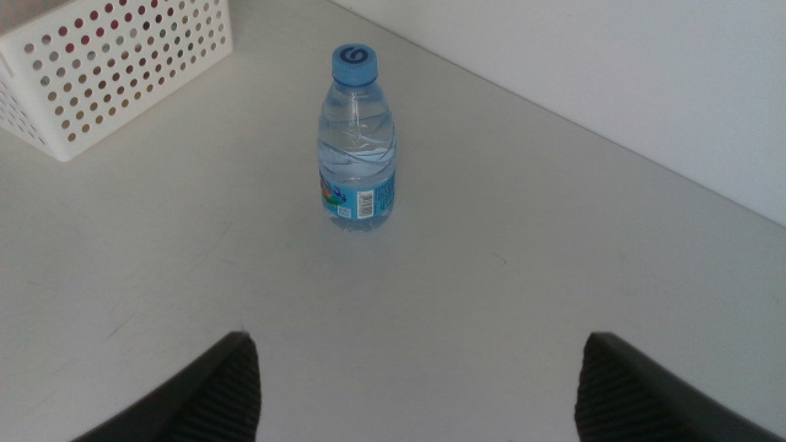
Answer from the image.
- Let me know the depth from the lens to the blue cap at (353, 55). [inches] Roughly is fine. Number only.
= 15
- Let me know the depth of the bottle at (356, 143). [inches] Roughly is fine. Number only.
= 16
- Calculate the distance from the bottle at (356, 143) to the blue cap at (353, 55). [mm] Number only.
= 61
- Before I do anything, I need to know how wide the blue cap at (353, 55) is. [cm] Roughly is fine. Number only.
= 3
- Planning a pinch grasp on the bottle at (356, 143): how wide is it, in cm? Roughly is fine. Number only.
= 6
